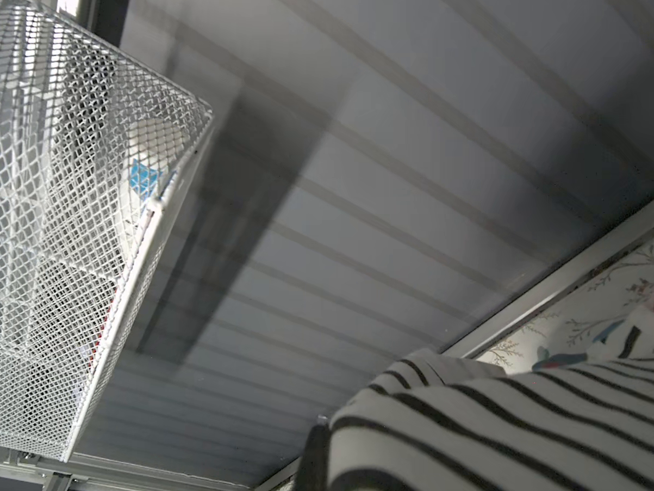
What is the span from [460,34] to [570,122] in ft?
0.36

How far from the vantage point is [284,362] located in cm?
50.5

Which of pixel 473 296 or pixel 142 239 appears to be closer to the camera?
pixel 142 239

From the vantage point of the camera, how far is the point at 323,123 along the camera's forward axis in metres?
0.28

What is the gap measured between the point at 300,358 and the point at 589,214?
1.205 ft

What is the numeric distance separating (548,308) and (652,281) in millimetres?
89

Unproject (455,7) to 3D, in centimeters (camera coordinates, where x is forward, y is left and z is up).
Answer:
(23.0, -8.4, 14.3)

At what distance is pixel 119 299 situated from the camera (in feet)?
0.71

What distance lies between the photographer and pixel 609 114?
26.3cm

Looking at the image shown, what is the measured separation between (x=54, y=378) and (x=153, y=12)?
270 mm

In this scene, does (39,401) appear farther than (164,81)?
Yes

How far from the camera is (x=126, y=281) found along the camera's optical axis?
208 millimetres

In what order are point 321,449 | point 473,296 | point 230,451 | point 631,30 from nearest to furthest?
point 321,449
point 631,30
point 473,296
point 230,451

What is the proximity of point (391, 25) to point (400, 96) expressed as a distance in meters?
0.04

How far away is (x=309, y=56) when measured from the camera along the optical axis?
0.26 metres

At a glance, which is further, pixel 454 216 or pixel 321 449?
pixel 454 216

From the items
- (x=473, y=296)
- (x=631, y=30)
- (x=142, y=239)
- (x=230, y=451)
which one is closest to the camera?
(x=142, y=239)

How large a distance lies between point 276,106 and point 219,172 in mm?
78

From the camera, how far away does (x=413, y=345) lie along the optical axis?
468mm

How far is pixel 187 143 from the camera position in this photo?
20.8 centimetres

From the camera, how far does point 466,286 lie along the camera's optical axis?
39.2cm

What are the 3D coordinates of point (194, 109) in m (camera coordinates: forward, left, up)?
(0.231, 0.082, 0.079)

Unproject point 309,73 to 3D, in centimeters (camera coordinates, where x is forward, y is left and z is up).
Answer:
(26.2, 1.2, 11.6)
